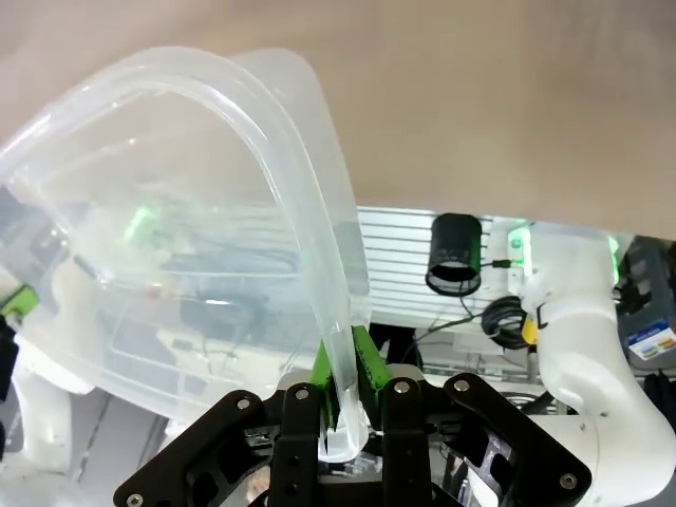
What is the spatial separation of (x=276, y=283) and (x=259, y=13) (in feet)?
0.68

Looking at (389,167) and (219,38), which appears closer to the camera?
(219,38)

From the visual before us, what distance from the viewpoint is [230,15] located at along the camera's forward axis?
25.4 cm

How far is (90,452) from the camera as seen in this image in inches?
106.45

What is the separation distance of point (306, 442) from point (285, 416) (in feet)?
0.04

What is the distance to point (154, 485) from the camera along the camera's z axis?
76 mm

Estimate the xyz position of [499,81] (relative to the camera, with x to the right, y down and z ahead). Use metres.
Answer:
(0.121, -0.136, 0.250)

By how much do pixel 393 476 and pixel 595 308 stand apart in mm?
413

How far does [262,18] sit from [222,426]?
283mm

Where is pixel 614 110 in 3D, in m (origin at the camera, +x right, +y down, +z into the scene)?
(0.220, -0.120, 0.232)

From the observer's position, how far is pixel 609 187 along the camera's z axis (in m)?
0.29

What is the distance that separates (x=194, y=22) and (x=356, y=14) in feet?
0.45

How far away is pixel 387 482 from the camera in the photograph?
0.08m

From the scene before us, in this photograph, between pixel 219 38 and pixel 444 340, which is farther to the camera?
pixel 444 340

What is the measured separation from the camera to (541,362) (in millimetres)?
409

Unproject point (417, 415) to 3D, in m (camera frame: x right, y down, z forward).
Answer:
(0.022, 0.042, 0.098)

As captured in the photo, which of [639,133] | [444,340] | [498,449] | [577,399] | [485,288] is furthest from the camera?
[444,340]

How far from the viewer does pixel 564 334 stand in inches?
14.86

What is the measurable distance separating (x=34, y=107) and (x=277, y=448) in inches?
21.39

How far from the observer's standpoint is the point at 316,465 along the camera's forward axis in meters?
0.09

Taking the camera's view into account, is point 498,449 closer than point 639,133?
Yes

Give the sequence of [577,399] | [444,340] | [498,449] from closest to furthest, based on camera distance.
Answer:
[498,449] < [577,399] < [444,340]

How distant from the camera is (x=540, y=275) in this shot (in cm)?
45.4
